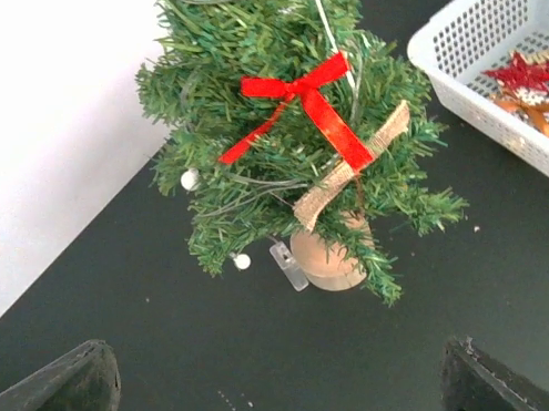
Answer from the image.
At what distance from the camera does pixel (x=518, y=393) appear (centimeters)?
Roughly 6.8 centimeters.
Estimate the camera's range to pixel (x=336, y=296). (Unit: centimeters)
Roughly 52.2 centimeters.
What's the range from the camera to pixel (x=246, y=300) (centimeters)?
Roughly 55.3 centimeters.
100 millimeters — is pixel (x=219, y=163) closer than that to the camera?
No.
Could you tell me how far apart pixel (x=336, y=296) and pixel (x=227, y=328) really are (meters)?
Roughly 0.142 meters.
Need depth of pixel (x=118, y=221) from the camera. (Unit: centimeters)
Roughly 68.0 centimeters.
